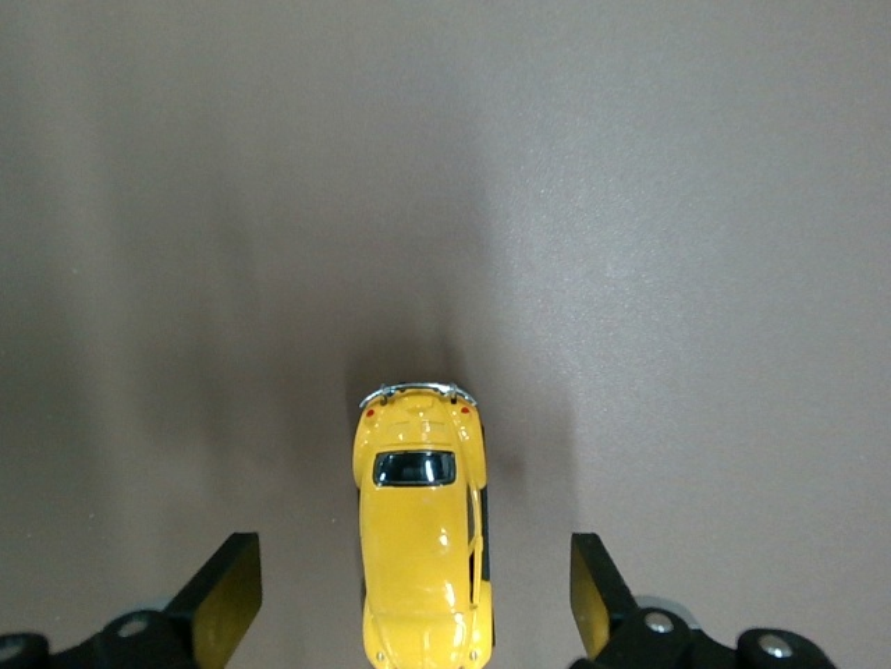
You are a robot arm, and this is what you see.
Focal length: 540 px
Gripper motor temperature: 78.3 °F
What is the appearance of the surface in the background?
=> It is a plain, smooth grey surface with a slight sheen.
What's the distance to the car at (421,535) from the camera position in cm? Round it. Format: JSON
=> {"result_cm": 17}
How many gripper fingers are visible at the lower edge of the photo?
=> Two gripper fingers are visible.
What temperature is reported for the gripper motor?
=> 78.3 °F
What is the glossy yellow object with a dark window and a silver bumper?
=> It is a toy car.
